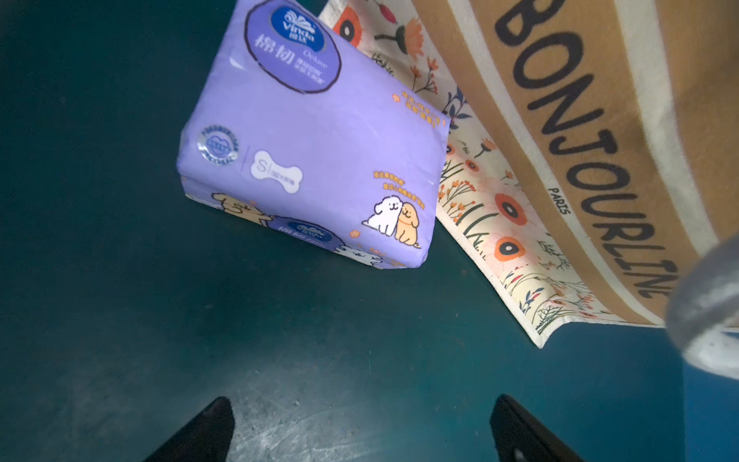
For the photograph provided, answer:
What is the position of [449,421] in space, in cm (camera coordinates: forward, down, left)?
(22.1, 15.3, -6.8)

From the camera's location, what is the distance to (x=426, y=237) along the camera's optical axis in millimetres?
151

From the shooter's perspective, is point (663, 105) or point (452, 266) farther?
point (452, 266)

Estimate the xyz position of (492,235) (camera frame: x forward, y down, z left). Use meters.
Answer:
(0.249, 0.005, -0.115)

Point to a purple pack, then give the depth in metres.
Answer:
[313, 160], 0.123 metres

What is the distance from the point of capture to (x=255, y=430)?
15.0cm

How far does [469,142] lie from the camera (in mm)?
183

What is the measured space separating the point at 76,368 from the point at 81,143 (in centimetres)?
10.1

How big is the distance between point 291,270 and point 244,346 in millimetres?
49

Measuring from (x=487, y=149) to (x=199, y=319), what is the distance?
201 millimetres

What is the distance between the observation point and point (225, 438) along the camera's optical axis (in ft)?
0.272

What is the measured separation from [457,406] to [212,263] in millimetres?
223

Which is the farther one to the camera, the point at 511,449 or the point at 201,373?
the point at 201,373

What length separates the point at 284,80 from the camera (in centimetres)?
11.9

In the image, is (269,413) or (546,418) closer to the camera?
(269,413)

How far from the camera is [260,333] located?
158 millimetres

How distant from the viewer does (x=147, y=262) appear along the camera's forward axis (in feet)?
0.442

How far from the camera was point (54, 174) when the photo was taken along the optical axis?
0.122 metres
